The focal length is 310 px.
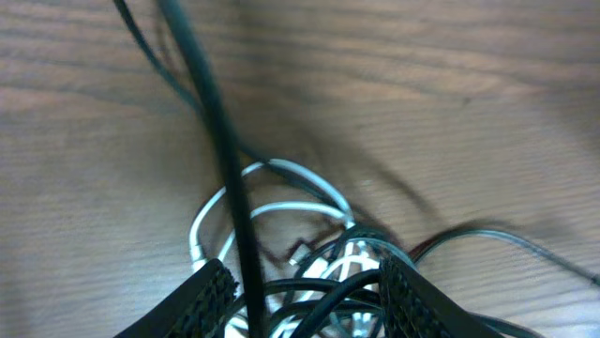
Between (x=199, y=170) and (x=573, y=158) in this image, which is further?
(x=573, y=158)

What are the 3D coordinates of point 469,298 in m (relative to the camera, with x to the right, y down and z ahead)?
(0.114, 0.088, 0.207)

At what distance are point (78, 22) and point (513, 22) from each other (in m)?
0.300

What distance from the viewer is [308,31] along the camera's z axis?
0.198 metres

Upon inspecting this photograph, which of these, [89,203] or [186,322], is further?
[89,203]

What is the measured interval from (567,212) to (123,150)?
12.27 inches

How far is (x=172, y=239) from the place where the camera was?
171mm

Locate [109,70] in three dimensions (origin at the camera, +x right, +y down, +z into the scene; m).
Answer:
(-0.110, -0.056, 0.171)

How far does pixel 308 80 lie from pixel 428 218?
122 millimetres

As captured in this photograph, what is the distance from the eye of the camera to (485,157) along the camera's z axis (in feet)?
0.716

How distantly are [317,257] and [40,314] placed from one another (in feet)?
0.485

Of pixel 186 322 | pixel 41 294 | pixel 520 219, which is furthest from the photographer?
pixel 520 219

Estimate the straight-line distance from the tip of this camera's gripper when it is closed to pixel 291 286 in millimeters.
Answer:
77

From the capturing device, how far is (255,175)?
0.183 meters

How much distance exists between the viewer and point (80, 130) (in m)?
0.165

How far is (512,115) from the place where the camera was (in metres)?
0.226

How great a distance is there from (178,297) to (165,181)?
0.117m

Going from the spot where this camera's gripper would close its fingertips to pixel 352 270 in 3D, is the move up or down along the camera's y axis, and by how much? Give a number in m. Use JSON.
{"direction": "down", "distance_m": 0.029}

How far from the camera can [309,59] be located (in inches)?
7.73

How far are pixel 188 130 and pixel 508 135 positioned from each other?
22.4cm

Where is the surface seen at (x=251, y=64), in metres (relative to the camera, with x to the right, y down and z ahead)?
(-0.031, -0.065, 0.188)

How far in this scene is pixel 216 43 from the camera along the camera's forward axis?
0.185 metres

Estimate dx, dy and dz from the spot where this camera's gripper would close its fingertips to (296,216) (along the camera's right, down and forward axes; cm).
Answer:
(-0.3, -0.5, 9.1)

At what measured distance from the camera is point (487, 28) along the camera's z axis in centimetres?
22.9

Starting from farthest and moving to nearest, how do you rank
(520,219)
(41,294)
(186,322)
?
(520,219) > (41,294) > (186,322)

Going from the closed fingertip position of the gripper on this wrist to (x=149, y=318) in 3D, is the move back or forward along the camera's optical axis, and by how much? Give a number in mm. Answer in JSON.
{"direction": "back", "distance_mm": 35}

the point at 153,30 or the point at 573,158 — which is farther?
the point at 573,158
